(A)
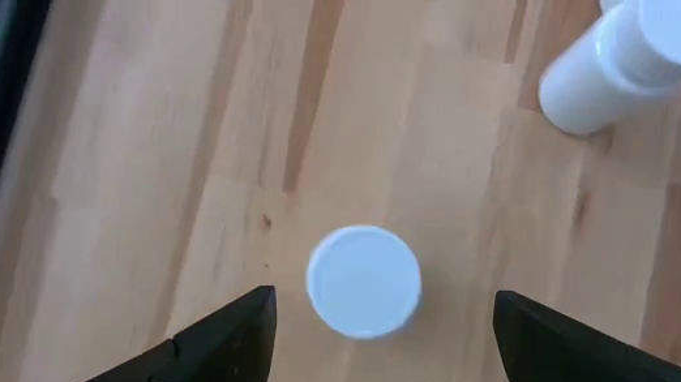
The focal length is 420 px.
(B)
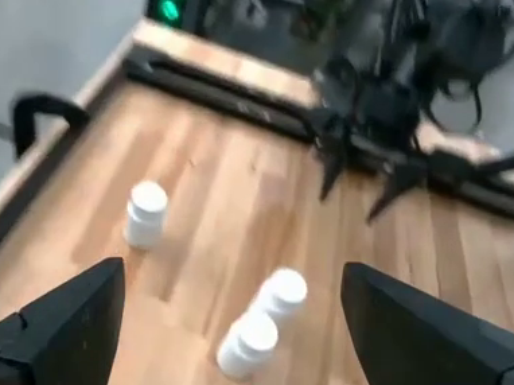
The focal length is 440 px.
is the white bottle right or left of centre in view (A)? right
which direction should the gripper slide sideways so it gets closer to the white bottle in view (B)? left
